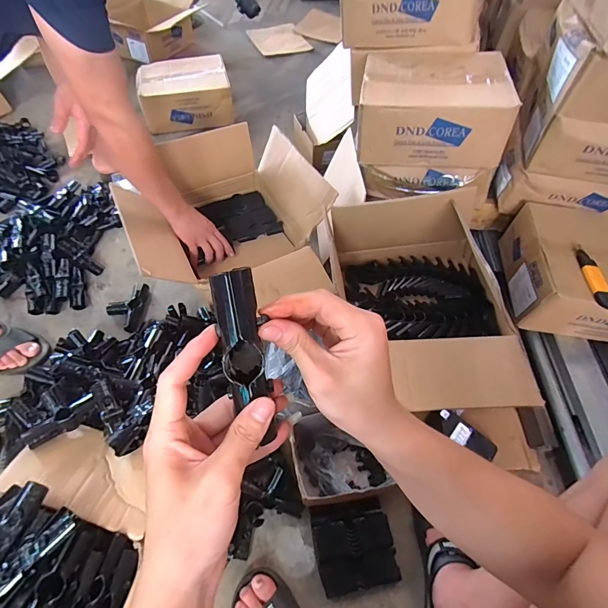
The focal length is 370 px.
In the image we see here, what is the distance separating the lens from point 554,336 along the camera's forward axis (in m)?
0.853

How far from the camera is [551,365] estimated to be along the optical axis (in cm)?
83.6

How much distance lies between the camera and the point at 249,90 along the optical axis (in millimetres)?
1673

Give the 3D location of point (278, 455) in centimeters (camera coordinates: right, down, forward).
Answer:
(-5.1, 30.0, 74.0)

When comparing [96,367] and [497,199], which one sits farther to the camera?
[497,199]

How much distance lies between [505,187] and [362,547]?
86.8 centimetres

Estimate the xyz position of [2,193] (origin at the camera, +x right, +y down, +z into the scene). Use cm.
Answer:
(-94.5, -34.8, 117.2)

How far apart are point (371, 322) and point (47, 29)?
2.281 feet

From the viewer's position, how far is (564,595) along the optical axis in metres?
0.295

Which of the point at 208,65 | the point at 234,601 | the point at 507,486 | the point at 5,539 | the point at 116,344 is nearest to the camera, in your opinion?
the point at 507,486

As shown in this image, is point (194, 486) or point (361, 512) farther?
point (361, 512)

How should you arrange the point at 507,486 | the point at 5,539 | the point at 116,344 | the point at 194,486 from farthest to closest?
the point at 116,344, the point at 5,539, the point at 507,486, the point at 194,486

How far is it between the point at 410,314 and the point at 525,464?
384 mm

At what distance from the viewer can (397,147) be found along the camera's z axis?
2.818 feet

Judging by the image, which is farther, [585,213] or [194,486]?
[585,213]

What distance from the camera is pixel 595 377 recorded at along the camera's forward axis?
2.663ft

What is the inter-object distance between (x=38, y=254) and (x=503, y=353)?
1.142 metres

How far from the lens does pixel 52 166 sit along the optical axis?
1275 mm

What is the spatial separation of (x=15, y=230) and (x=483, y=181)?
4.135 ft

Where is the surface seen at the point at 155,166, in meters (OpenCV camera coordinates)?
(-0.323, -0.299, 0.814)

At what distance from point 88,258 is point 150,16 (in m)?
1.767

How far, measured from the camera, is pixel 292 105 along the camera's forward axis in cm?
161.6

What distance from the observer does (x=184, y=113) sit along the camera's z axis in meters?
1.409
